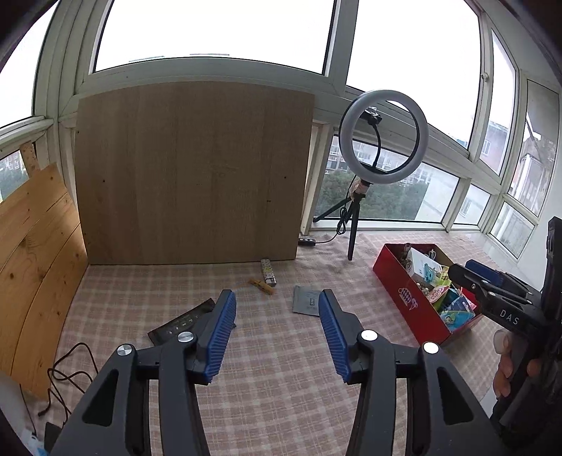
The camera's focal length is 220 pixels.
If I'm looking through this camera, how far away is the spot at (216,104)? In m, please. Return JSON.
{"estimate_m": 0.358}
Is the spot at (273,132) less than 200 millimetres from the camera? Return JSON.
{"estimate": false}
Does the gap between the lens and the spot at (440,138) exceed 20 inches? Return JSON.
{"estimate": true}
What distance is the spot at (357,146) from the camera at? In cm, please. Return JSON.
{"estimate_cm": 58.5}
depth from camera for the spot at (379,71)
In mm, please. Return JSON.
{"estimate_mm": 468}
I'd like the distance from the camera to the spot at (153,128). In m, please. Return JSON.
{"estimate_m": 0.338}
